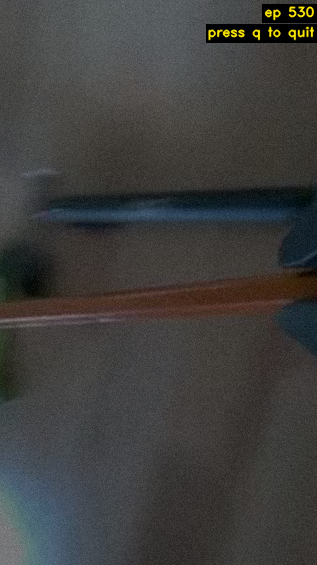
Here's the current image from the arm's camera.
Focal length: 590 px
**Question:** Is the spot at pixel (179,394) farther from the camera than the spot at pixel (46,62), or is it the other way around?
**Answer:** The spot at pixel (46,62)

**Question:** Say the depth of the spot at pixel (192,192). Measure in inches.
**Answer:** 7.9 in

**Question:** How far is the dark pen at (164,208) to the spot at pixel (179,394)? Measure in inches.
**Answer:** 2.6 in

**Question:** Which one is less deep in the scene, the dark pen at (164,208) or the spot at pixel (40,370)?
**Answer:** The dark pen at (164,208)

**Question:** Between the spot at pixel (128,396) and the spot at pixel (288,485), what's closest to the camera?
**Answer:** The spot at pixel (288,485)

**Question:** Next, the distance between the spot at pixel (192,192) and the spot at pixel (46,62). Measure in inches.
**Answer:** 4.9 in

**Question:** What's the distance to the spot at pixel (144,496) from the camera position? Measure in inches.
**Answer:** 8.8 in

